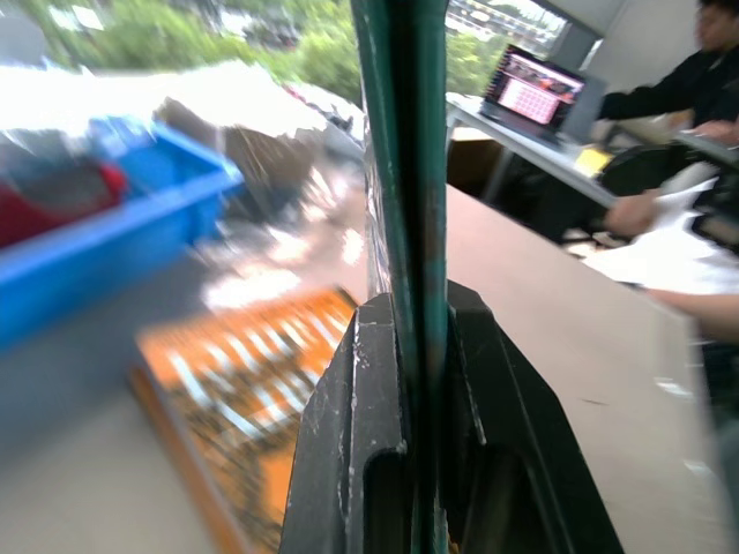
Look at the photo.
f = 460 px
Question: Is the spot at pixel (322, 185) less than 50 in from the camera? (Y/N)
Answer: Y

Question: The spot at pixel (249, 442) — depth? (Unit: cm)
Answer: It's 22 cm away.

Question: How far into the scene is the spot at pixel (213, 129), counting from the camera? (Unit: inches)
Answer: 16 in or so.

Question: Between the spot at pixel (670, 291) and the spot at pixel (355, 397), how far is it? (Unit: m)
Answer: Close to 0.98 m.

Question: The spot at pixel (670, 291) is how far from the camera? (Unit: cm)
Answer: 86 cm or so.

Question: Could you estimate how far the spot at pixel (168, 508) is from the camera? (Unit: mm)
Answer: Its depth is about 204 mm.

